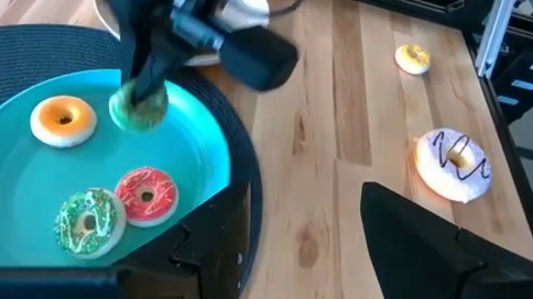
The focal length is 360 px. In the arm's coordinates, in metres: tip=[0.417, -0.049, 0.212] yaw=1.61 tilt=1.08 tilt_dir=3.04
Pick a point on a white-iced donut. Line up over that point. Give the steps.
White-iced donut: pixel (453, 166)
Spot straight below the gripper: below the image
Gap right in the image ≈ 0.218 m
Gap up in the image ≈ 0.166 m
Image right, in the arm's axes = (cos(yaw), sin(yaw)) = (cos(1.61), sin(1.61)) = (-0.039, 0.999)
Image up, in the arm's axes = (-sin(yaw), cos(yaw)) = (-0.999, -0.039)
Move = gap right × image right + gap up × image up = 0.218 × (-0.039, 0.999) + 0.166 × (-0.999, -0.039) = (-0.174, 0.211) m
Target = tip + move = (0.417, -0.049) + (-0.174, 0.211) = (0.243, 0.162) m
Distance to move = √((-0.174)² + 0.211²) = 0.273 m
Lined up already (within 0.02 m)? 0.273 ≥ 0.02, so no
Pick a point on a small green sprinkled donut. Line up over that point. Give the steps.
Small green sprinkled donut: pixel (91, 220)
Spot straight below the gripper: below the image
Gap right in the image ≈ -0.111 m
Gap up in the image ≈ 0.067 m
Image right, in the arm's axes = (cos(yaw), sin(yaw)) = (cos(1.61), sin(1.61)) = (-0.039, 0.999)
Image up, in the arm's axes = (-sin(yaw), cos(yaw)) = (-0.999, -0.039)
Move = gap right × image right + gap up × image up = -0.111 × (-0.039, 0.999) + 0.067 × (-0.999, -0.039) = (-0.063, -0.114) m
Target = tip + move = (0.417, -0.049) + (-0.063, -0.114) = (0.354, -0.163) m
Distance to move = √((-0.063)² + (-0.114)²) = 0.130 m
Lined up already (within 0.02 m)? 0.130 ≥ 0.02, so no
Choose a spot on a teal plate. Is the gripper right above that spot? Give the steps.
Teal plate: pixel (15, 178)
Spot straight below the gripper: below the image
Gap right in the image ≈ -0.183 m
Gap up in the image ≈ 0.103 m
Image right, in the arm's axes = (cos(yaw), sin(yaw)) = (cos(1.61), sin(1.61)) = (-0.039, 0.999)
Image up, in the arm's axes = (-sin(yaw), cos(yaw)) = (-0.999, -0.039)
Move = gap right × image right + gap up × image up = -0.183 × (-0.039, 0.999) + 0.103 × (-0.999, -0.039) = (-0.096, -0.187) m
Target = tip + move = (0.417, -0.049) + (-0.096, -0.187) = (0.321, -0.236) m
Distance to move = √((-0.096)² + (-0.187)²) = 0.210 m
Lined up (within 0.02 m)? 0.210 ≥ 0.02, so no
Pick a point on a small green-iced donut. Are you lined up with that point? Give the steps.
Small green-iced donut: pixel (138, 118)
Spot straight below the gripper: below the image
Gap right in the image ≈ -0.095 m
Gap up in the image ≈ 0.142 m
Image right, in the arm's axes = (cos(yaw), sin(yaw)) = (cos(1.61), sin(1.61)) = (-0.039, 0.999)
Image up, in the arm's axes = (-sin(yaw), cos(yaw)) = (-0.999, -0.039)
Move = gap right × image right + gap up × image up = -0.095 × (-0.039, 0.999) + 0.142 × (-0.999, -0.039) = (-0.138, -0.100) m
Target = tip + move = (0.417, -0.049) + (-0.138, -0.100) = (0.279, -0.149) m
Distance to move = √((-0.138)² + (-0.100)²) = 0.170 m
Lined up (within 0.02 m)? 0.170 ≥ 0.02, so no
